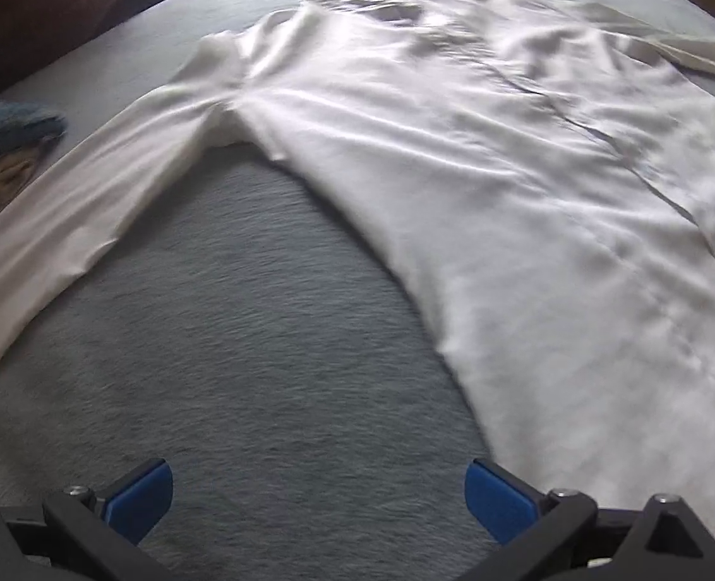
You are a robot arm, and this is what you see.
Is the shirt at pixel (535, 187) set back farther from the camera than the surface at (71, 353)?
yes
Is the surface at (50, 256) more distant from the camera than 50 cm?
no
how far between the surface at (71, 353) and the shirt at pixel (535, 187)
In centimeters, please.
27 cm
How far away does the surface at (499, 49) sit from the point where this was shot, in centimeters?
38 cm
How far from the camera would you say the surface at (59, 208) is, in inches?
11 in
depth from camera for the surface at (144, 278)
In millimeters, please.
234 mm
